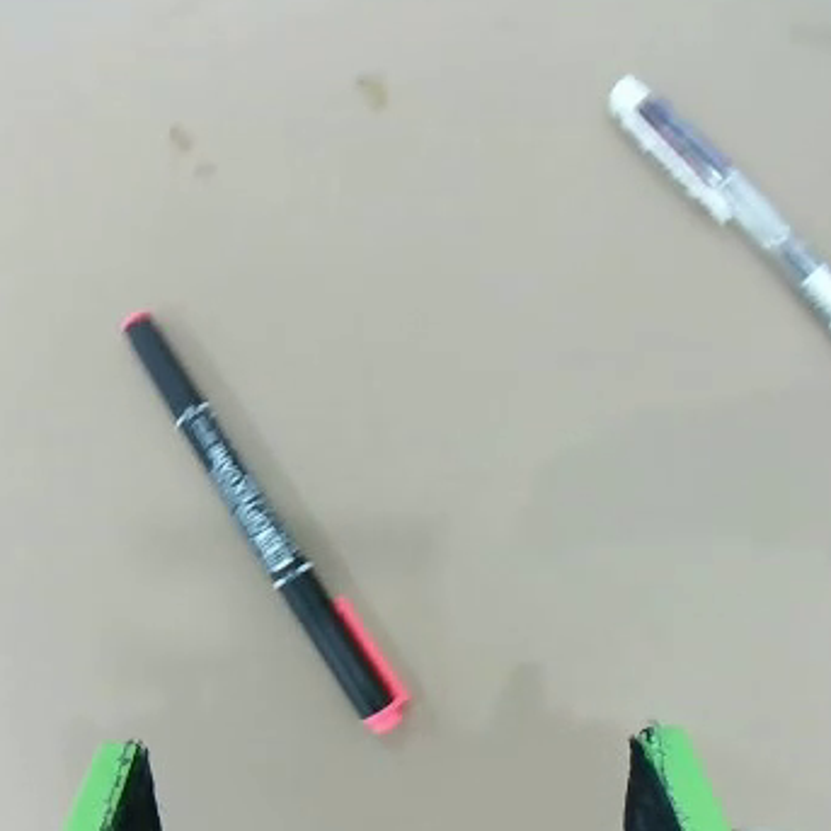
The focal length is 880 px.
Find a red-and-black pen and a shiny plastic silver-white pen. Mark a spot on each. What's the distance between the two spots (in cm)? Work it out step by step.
Red-and-black pen: pixel (262, 522), depth ≈ 23.1 cm
Shiny plastic silver-white pen: pixel (778, 258), depth ≈ 21.8 cm
Gap across the image ≈ 16.0 cm
Depth gap = 23.1 - 21.8 = 1.3 cm
Straight-line distance = √(gap across the image² + depth gap²) = √(16.0² + 1.3²) = 16.1 cm
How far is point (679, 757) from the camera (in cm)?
12.6
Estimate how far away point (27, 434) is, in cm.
24.7
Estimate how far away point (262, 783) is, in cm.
24.0
